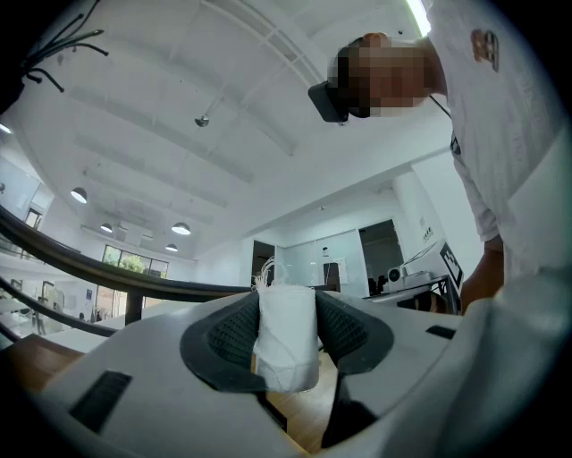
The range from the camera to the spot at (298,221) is 5.85 m.
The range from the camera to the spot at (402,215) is 3.29 m.
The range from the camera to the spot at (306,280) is 4.78 m.
